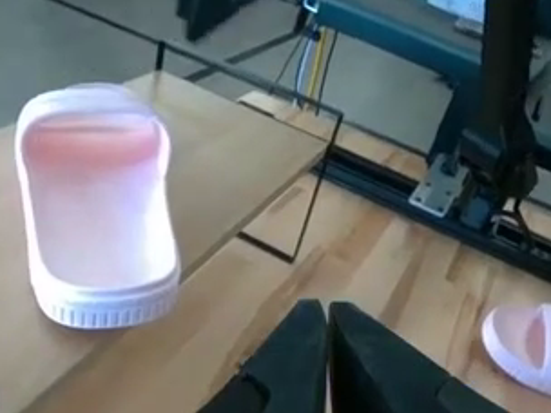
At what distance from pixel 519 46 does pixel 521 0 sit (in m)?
0.054

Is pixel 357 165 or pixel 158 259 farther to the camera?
pixel 357 165

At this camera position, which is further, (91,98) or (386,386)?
(91,98)

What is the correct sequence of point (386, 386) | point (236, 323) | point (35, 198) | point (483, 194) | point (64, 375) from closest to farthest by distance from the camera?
point (386, 386), point (64, 375), point (35, 198), point (236, 323), point (483, 194)

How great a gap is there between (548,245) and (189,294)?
48.6 centimetres

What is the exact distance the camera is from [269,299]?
1.942 feet

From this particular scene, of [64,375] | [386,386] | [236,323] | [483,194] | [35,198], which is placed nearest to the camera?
[386,386]

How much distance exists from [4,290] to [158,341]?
8.56 inches

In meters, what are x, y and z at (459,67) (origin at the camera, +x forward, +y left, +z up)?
(1.014, -0.316, 0.238)

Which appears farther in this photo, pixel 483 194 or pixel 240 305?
pixel 483 194

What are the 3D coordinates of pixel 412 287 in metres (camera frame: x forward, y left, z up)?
(0.664, -0.155, -0.092)

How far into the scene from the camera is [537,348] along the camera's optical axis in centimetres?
57.7

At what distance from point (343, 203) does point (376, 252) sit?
106mm

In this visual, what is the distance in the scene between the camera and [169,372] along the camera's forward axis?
48.9 cm

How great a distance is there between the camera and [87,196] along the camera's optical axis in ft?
1.192

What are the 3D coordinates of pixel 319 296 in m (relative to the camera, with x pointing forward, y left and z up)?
(0.616, -0.046, -0.095)

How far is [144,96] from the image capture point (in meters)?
0.568

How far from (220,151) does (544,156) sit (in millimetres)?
678

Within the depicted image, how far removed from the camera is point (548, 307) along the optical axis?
1.975 ft

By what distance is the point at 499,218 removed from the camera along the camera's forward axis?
2.509ft

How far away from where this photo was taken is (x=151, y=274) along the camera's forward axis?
0.310 metres

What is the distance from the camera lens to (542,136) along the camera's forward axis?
39.41 inches

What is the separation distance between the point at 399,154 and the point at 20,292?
0.698m
